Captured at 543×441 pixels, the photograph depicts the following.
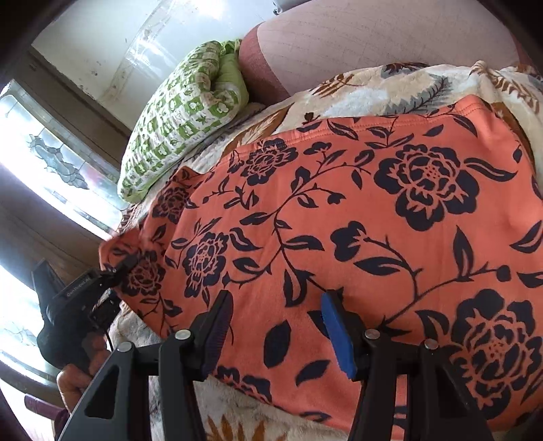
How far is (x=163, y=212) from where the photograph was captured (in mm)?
279

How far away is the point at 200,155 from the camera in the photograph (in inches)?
16.25

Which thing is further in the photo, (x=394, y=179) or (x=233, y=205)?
(x=233, y=205)

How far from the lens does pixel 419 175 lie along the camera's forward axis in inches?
4.56

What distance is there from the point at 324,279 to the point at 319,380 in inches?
2.50

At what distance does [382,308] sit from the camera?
0.325ft

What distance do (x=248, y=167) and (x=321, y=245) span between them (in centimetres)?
15.5

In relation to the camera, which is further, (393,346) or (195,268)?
(195,268)

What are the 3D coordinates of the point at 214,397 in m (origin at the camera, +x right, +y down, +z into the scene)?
(-0.053, 0.138, 0.136)

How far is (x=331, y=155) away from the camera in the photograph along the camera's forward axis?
17.5 cm

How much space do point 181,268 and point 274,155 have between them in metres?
0.168

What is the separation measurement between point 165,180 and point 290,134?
1.438 feet

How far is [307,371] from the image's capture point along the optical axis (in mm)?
105

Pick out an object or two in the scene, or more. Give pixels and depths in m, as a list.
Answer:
- garment (338, 204): 0.147 m
- fern-print blanket (390, 85): 0.211 m

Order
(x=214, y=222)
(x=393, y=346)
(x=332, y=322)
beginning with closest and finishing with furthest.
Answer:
(x=393, y=346) < (x=332, y=322) < (x=214, y=222)

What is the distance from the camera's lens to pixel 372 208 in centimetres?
12.9

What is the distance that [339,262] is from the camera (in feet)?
0.415

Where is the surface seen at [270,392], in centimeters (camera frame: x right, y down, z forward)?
(-0.3, 9.8, 10.6)
